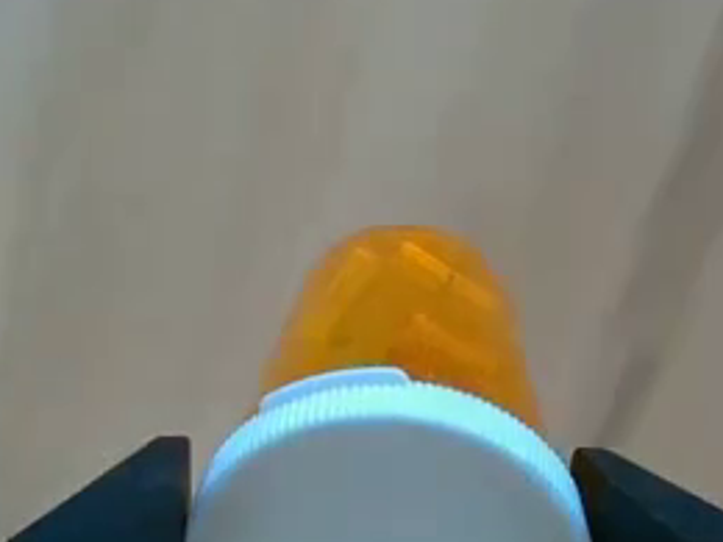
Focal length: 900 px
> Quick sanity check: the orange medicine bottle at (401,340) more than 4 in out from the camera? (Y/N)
Y.
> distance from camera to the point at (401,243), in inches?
5.9 in.
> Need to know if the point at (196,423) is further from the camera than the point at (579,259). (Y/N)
N.
